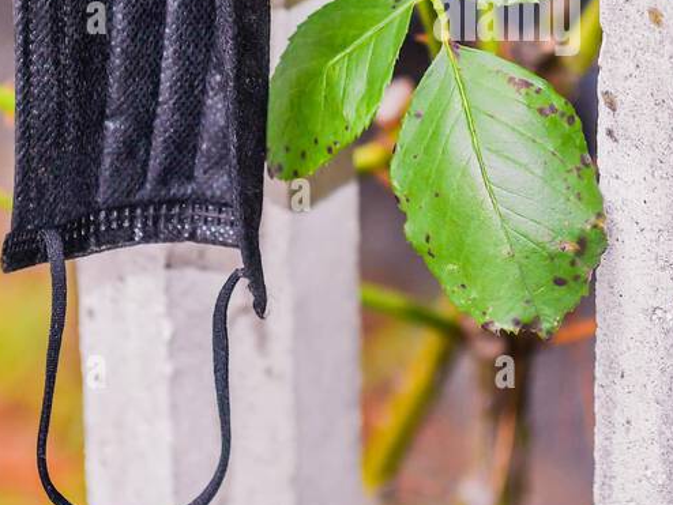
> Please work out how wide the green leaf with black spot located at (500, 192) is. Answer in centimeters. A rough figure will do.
About 5 cm
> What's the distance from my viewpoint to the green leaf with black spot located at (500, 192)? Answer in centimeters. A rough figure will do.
About 65 cm
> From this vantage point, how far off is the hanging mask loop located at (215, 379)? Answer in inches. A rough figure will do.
About 27 in
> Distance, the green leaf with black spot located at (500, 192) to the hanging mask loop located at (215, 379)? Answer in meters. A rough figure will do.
About 0.09 m
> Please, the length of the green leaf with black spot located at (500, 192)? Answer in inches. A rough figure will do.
About 3 in
